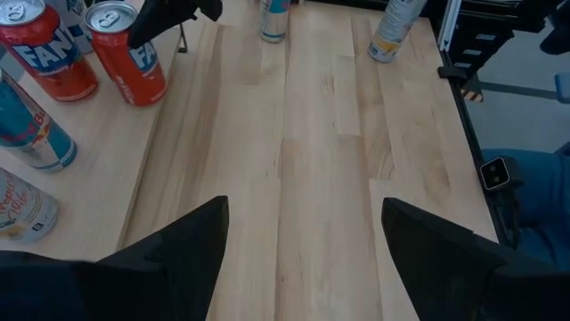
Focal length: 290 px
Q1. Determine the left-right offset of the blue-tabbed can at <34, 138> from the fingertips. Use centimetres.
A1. Left 27.4 centimeters.

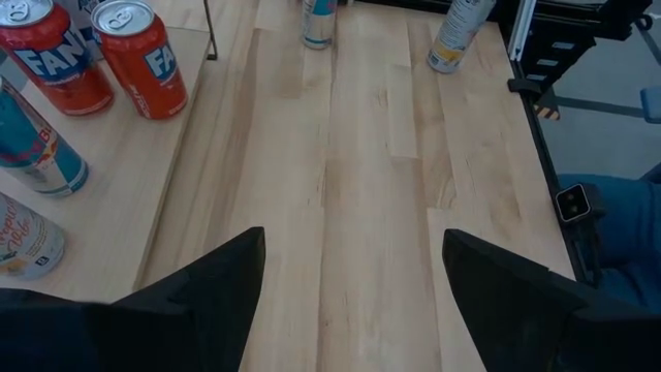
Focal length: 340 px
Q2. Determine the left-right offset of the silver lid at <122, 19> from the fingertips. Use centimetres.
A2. Left 21.6 centimeters.

